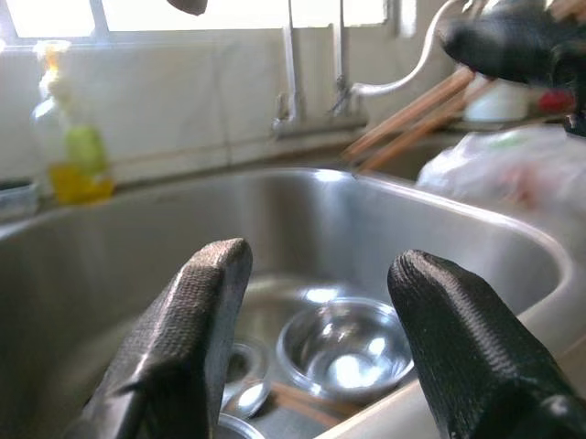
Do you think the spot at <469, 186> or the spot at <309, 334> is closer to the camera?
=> the spot at <469, 186>
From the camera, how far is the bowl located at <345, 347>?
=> 0.458 meters
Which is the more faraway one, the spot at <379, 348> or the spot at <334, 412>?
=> the spot at <379, 348>
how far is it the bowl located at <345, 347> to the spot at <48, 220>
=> 0.383 meters
